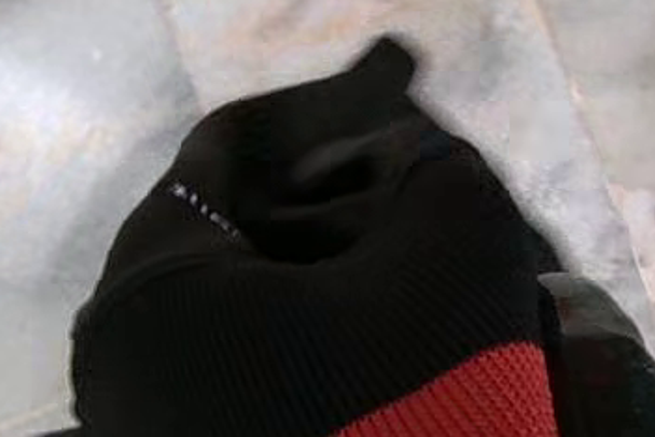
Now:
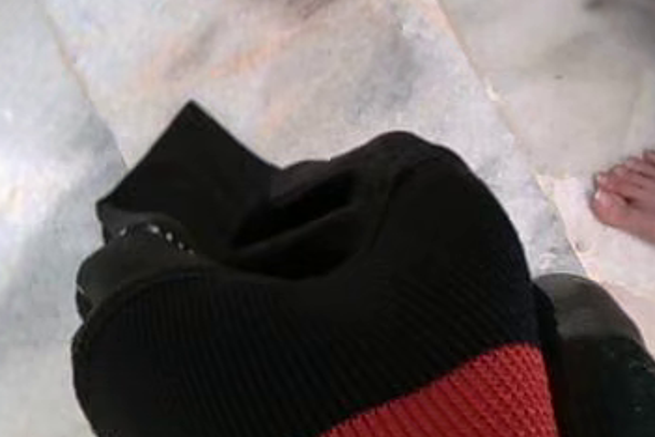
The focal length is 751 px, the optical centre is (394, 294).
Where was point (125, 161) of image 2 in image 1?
[204, 115]
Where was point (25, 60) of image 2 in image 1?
[119, 2]
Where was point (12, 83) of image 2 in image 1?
[104, 22]
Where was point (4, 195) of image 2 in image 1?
[82, 133]
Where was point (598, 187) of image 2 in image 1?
out of view
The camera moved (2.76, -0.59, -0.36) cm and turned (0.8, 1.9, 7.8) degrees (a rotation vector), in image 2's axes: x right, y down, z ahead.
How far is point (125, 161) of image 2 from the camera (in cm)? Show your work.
Match in image 1: (204, 115)
Lens distortion: small
Corrected for the turn = (204, 115) rotated by (-0.8, -1.9, -7.8) degrees = (156, 154)
Parallax in x = 156 - 125 = 31 px
Pixels from centre = 156 - 394 = -238 px
Depth = (focal length × move right - pixels from centre × move ahead) / parallax = (751 × 2.76 - (-238) × (-0.36)) / 31 = (2072.76 - 85.68) / 31 = 1987.08 / 31 = 64.1 cm
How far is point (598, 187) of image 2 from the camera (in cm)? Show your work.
Match in image 1: out of view, so can't triangulate
Depth ≈ 71.7 cm
